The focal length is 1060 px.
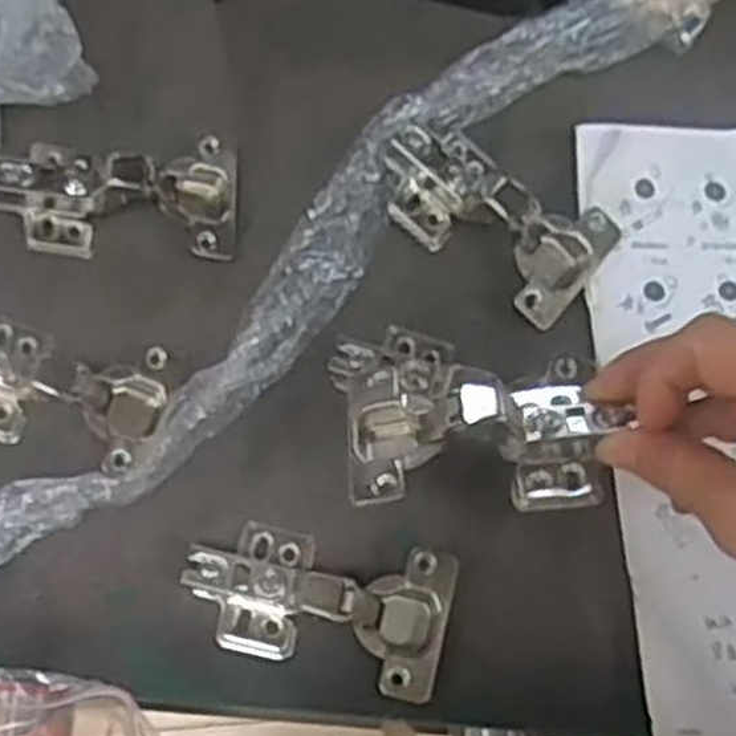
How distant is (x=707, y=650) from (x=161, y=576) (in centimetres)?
23.1

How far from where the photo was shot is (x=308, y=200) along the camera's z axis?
0.500 meters

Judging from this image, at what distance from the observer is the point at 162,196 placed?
47.8cm

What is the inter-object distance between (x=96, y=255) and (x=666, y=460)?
0.884ft

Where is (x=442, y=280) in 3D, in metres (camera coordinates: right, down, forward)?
(0.033, -0.039, 0.496)

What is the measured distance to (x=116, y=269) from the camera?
490 mm

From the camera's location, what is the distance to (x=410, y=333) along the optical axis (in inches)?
19.12

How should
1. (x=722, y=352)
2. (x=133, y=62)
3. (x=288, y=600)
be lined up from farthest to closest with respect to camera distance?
(x=133, y=62) > (x=288, y=600) > (x=722, y=352)

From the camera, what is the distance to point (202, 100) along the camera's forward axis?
525mm

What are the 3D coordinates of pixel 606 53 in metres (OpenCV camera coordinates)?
(0.109, -0.145, 0.521)

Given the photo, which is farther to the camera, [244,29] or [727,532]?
[244,29]

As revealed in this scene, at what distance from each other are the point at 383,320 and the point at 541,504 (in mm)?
126

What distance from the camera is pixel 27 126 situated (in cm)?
50.4

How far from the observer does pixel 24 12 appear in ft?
1.545

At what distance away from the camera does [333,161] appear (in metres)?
0.512

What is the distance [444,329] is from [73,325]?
16.9cm

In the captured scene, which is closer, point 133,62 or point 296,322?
point 296,322

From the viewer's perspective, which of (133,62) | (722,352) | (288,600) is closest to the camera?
(722,352)

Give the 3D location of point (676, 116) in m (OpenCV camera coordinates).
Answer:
(0.149, -0.122, 0.549)

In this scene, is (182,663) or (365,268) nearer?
(182,663)

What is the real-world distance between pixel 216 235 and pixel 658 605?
24.9 cm

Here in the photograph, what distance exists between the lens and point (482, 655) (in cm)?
44.8

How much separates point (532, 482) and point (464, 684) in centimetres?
9.8
